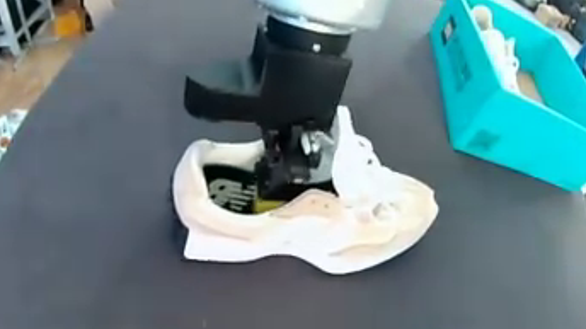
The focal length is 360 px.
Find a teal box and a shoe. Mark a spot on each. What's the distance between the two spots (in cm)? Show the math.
Teal box: at (559, 140), depth ≈ 46.2 cm
Shoe: at (344, 230), depth ≈ 34.2 cm
Difference across the image ≈ 38.0 cm
Depth difference = 46.2 - 34.2 = 12.0 cm
Distance = √(difference across the image² + depth difference²) = √(38.0² + 12.0²) = 39.8 cm
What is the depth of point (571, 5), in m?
3.341
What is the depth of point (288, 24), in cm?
21.1
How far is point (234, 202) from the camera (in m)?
0.351
